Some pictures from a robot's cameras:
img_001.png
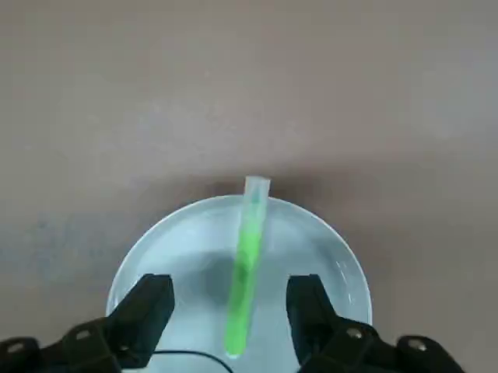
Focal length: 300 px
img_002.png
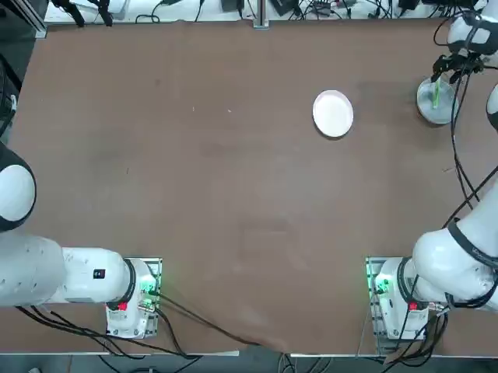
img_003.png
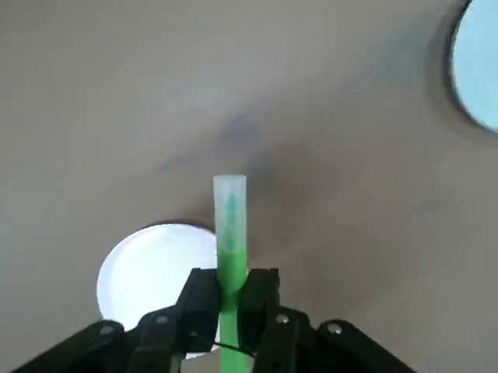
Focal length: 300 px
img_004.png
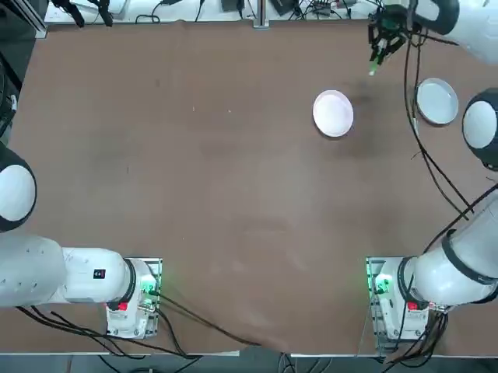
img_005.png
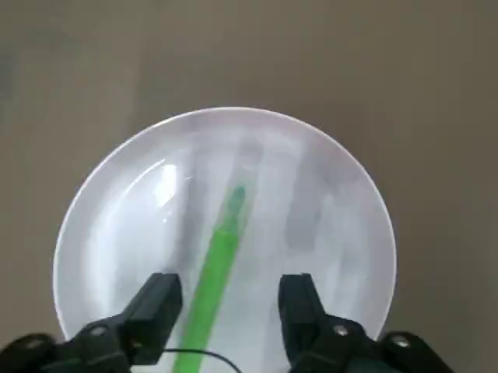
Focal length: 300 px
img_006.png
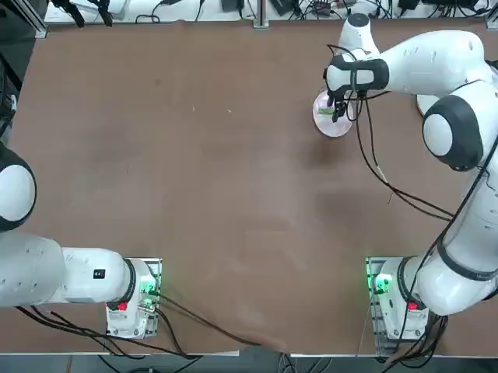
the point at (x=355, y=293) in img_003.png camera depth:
15.6 inches
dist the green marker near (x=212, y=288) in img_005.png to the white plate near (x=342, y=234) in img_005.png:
3.2 inches
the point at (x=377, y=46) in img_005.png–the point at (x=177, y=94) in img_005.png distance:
4.6 inches
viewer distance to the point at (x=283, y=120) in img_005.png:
6.1 inches
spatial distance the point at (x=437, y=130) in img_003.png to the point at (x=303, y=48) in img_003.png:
7.4 inches
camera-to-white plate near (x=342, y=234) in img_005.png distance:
6.9 inches
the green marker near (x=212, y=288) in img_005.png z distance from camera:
6.9 inches
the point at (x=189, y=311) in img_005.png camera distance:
6.9 inches
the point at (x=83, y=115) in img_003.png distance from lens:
12.9 inches
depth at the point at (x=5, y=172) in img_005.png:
6.2 inches
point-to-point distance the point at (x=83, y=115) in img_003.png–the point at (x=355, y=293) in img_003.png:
15.6 inches
